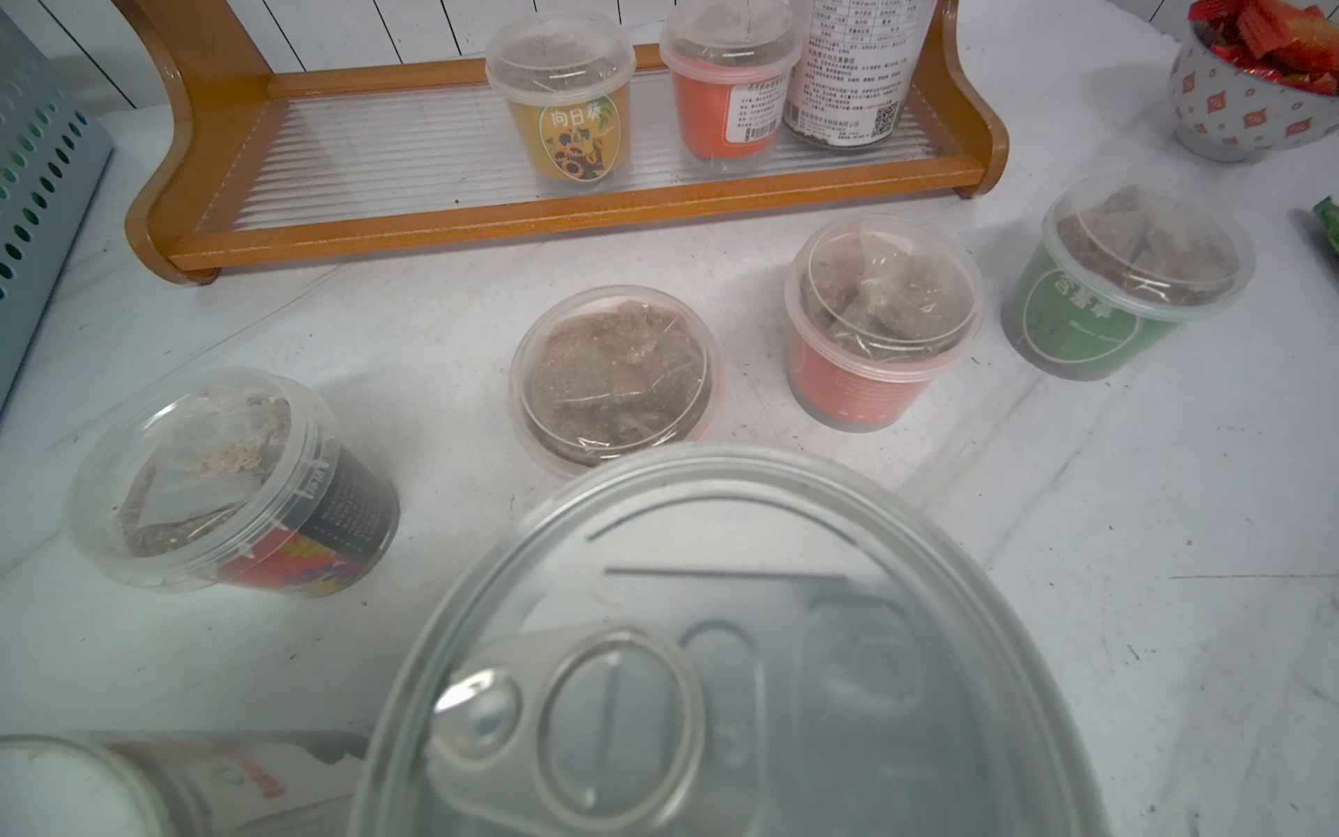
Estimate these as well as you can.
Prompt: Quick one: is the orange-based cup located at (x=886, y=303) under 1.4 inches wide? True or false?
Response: False

